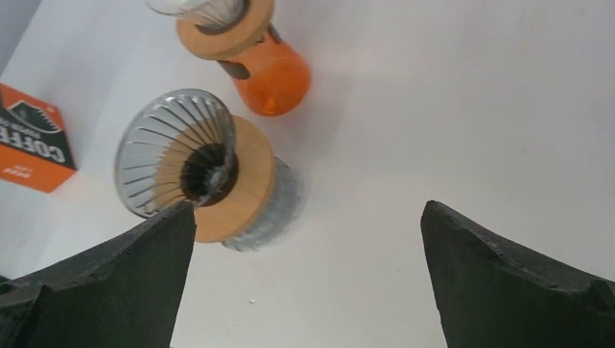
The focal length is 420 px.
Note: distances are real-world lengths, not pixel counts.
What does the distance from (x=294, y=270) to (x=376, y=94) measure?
0.211 meters

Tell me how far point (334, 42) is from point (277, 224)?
0.773ft

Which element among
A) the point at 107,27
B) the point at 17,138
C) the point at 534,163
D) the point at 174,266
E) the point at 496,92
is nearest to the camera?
the point at 174,266

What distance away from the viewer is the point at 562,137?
15.20 inches

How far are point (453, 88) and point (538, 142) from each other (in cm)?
10.0

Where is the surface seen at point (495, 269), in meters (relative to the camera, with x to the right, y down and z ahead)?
(0.041, 0.021, 0.090)

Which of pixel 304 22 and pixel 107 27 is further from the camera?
pixel 107 27

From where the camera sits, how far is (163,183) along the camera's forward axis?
37.0 cm

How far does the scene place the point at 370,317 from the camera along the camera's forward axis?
39.2cm

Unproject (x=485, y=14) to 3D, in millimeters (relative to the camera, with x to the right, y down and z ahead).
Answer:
(198, -177, 453)

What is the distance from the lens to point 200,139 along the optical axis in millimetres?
375

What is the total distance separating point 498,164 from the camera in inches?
15.63

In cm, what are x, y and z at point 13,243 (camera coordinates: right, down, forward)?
(-40.2, 9.5, 57.2)

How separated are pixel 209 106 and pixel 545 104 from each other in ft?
1.048

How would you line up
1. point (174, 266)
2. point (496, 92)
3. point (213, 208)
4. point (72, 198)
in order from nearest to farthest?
point (174, 266) → point (213, 208) → point (496, 92) → point (72, 198)

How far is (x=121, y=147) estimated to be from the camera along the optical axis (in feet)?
1.122

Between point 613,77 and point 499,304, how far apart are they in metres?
0.409

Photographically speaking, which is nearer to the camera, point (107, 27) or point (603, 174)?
point (603, 174)

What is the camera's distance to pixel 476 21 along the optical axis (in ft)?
1.487

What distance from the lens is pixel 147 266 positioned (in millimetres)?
105

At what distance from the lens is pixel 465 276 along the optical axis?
108 mm

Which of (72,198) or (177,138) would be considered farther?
(72,198)

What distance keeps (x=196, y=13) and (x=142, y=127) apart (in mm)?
106
